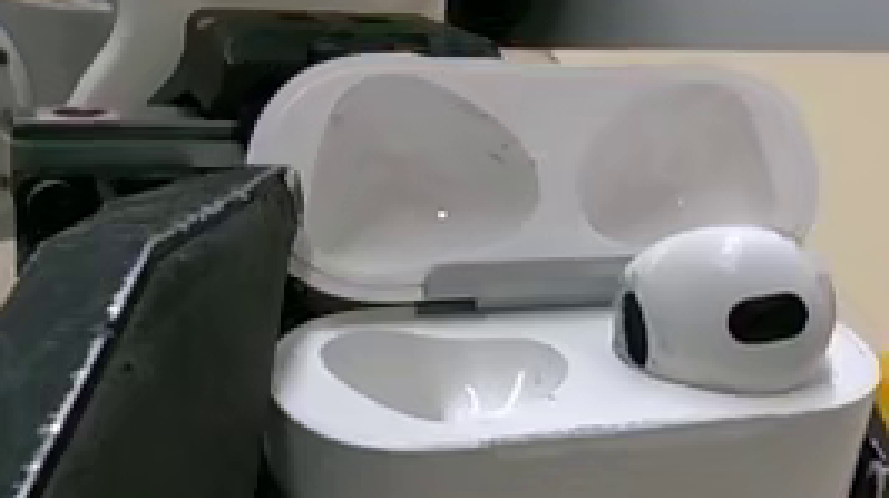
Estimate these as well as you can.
<question>To centre the earbud at [730, 305], which direction would be counterproductive to pan, left or right?</question>
<answer>left</answer>
<question>If you ran np.fliplr on the photo, which side would the earbud at [730, 305] appear on, left or right?</question>
<answer>left</answer>
